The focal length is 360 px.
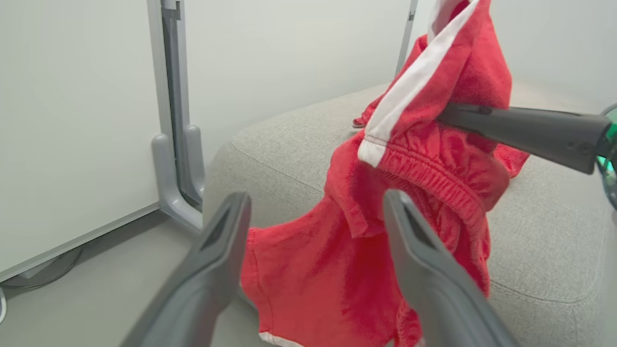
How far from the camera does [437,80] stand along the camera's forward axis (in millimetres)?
172

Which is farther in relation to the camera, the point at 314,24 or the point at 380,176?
the point at 314,24

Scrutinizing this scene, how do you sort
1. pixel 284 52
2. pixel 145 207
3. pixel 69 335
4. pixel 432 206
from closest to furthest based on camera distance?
pixel 432 206 → pixel 69 335 → pixel 145 207 → pixel 284 52

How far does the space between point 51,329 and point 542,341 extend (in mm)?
737

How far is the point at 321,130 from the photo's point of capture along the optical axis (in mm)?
552

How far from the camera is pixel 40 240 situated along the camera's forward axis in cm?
65.4

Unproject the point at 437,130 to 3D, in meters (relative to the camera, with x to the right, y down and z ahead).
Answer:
(0.070, -0.023, 0.189)

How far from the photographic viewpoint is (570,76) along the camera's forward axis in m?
1.124

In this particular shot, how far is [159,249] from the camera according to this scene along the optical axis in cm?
80.7

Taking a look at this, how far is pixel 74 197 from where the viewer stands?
677 millimetres

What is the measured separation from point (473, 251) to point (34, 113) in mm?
667

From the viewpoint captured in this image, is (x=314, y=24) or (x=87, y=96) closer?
(x=87, y=96)

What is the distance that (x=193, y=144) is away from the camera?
33.54 inches

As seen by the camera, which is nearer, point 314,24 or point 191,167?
point 191,167

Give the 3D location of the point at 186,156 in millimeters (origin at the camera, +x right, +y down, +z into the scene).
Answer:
(-284, -40, 851)

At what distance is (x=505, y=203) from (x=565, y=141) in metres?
0.280

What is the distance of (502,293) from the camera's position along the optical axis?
321mm

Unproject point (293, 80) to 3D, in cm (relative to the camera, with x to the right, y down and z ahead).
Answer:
(-4.0, -27.5, 105.0)

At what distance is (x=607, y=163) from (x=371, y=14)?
1.243 m

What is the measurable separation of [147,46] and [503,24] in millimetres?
1181

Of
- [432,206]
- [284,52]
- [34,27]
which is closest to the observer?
[432,206]

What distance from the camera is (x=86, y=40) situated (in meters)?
0.598

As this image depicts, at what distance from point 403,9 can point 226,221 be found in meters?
1.537
